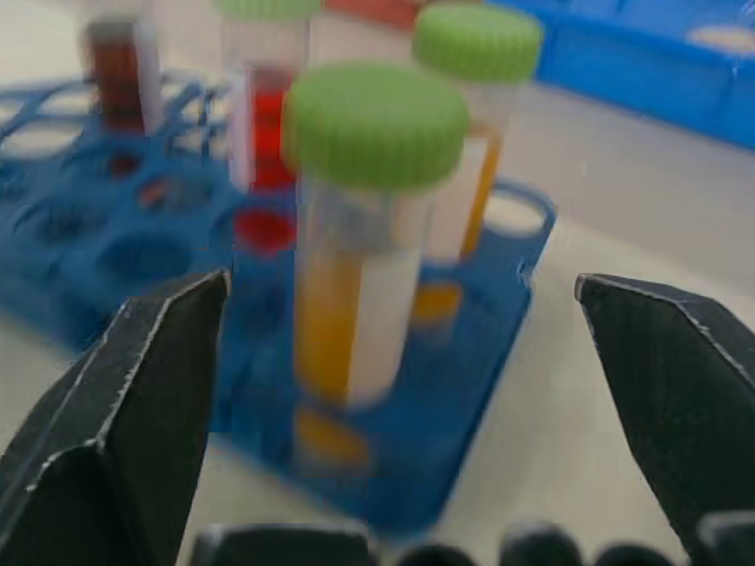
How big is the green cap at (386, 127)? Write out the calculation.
Real size ~ 3.4 cm
Opposite edges: (284, 119), (465, 134)
Apparent size = sqrt((465 - 284)**2 + (134 - 119)**2) = 182 px
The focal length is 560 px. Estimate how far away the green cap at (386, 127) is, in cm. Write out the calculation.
Distance from the camera = focal length * real size / apparent size = 560 * 3.4 / 182 = 10.5 cm
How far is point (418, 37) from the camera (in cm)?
15.2
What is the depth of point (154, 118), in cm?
22.7
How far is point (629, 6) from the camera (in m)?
0.54
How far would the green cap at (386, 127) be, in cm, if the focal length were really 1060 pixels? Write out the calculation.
Distance from the camera = focal length * real size / apparent size = 1060 * 3.4 / 182 = 19.8 cm
